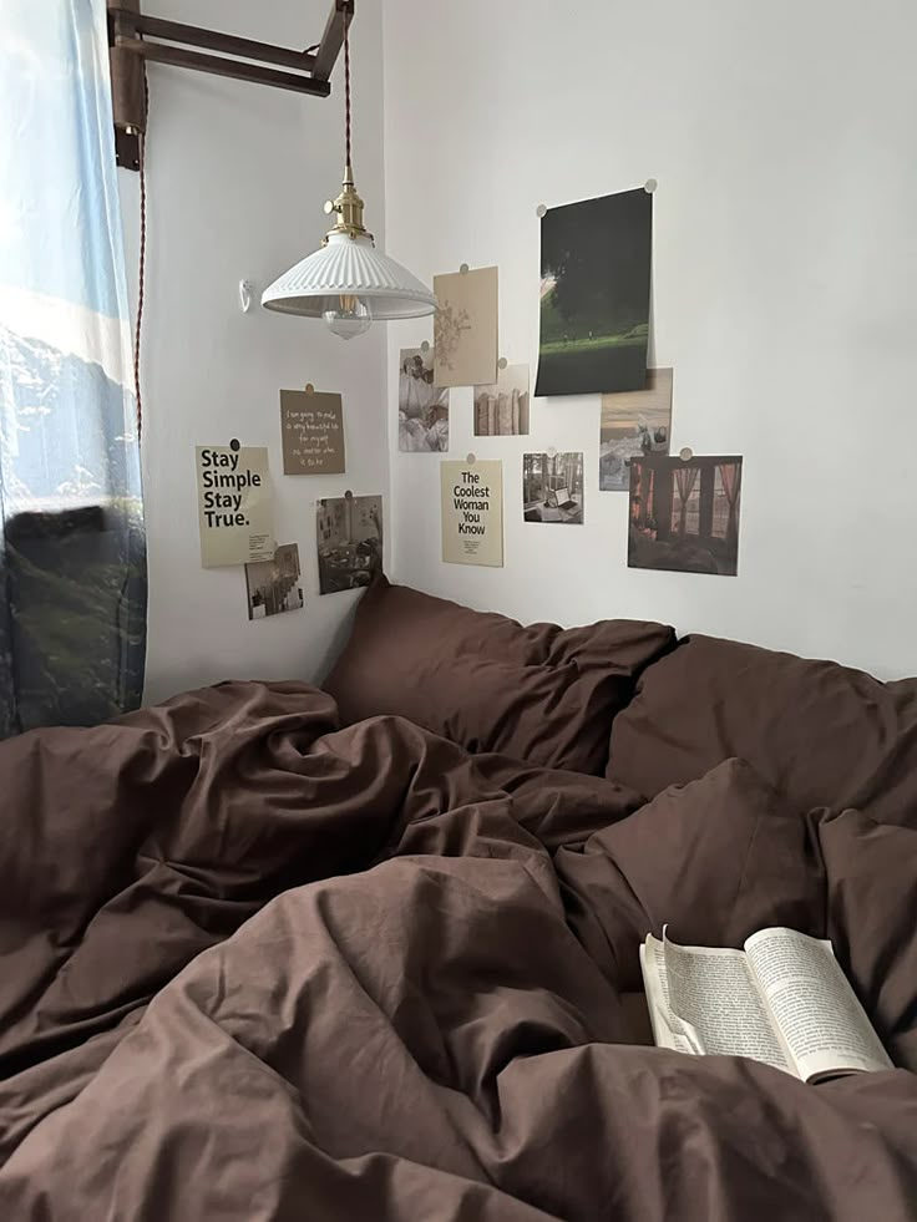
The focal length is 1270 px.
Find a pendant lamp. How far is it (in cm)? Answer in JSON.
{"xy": [349, 267], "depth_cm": 176.2}
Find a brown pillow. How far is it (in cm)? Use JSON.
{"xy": [492, 677], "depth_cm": 210.6}
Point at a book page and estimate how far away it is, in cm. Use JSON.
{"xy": [814, 1004], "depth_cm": 143.0}
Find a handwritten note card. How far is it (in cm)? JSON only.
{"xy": [312, 432], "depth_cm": 238.3}
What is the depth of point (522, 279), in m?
2.300
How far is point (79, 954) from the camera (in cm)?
159.6
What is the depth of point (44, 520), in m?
1.882
